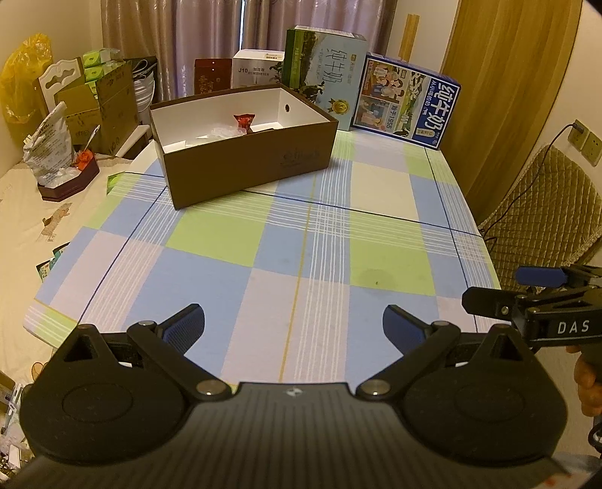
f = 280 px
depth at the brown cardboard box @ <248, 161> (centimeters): 48.3
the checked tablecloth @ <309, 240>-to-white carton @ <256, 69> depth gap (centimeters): 16.9
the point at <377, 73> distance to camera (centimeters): 63.8
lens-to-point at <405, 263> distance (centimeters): 44.9
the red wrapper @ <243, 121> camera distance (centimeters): 62.7
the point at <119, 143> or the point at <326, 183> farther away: point at <119, 143>
